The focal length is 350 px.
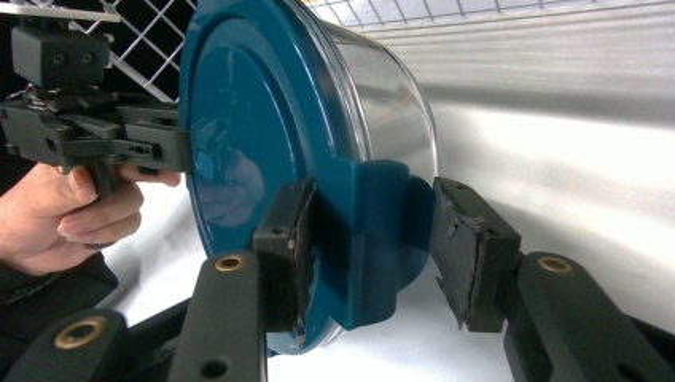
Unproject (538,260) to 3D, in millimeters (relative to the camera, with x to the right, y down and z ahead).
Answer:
(41, 14, 70)

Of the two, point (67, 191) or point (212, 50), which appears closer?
point (212, 50)

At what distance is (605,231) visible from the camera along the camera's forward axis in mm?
126

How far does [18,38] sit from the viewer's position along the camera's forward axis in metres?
0.20

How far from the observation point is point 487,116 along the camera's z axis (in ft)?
0.60

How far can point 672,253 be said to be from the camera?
113mm

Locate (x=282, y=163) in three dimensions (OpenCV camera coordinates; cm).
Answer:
(-1.8, -0.9, 11.3)

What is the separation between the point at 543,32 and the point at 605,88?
5.6 centimetres

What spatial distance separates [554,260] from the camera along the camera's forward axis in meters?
0.07

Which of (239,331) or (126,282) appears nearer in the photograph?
(239,331)

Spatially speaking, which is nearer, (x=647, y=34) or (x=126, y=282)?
(x=647, y=34)

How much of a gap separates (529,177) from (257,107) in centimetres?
12.0

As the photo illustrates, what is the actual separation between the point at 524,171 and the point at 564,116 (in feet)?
0.11

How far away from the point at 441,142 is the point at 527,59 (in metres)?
0.07

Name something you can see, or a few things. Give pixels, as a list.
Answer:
- clear glass wall (382, 104)

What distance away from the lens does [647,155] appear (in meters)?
0.13

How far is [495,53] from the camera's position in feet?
0.67

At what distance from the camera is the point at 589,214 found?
0.13 metres
